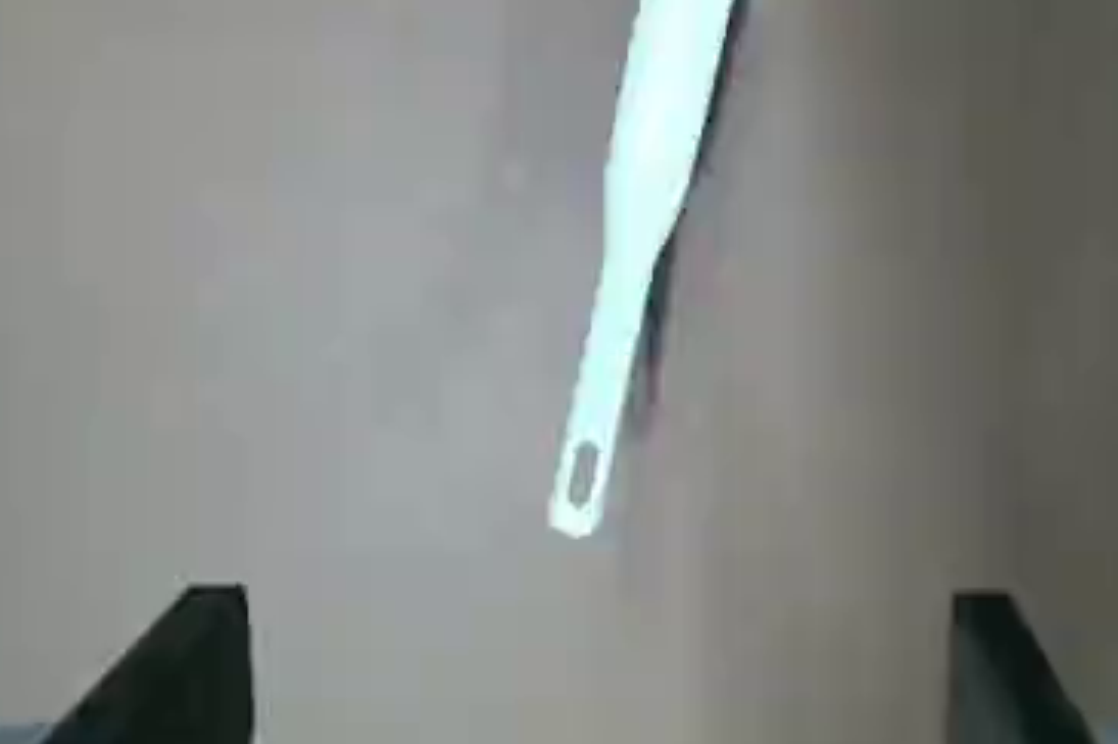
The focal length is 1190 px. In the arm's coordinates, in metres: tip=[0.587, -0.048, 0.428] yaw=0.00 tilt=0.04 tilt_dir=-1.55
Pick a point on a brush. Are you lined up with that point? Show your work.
Brush: at (644, 191)
Where the gripper would land: (665, 192)
Offset right in the image ≈ -0.009 m
Offset up in the image ≈ 0.001 m
Image right, in the arm's axes = (cos(yaw), sin(yaw)) = (cos(0.00), sin(0.00)) = (1.000, 0.000)
Image up, in the arm's axes = (-sin(yaw), cos(yaw)) = (0.000, 1.000)
Move = offset right * image right + offset up * image up = -0.009 * (1.000, 0.000) + 0.001 * (0.000, 1.000) = (-0.009, 0.001) m
New position = tip + move = (0.587, -0.048) + (-0.009, 0.001) = (0.578, -0.047) m
Distance to move = sqrt((-0.009)^2 + 0.001^2) = 0.009 m
Lined up (within 0.02 m)? 0.009 < 0.02, so yes
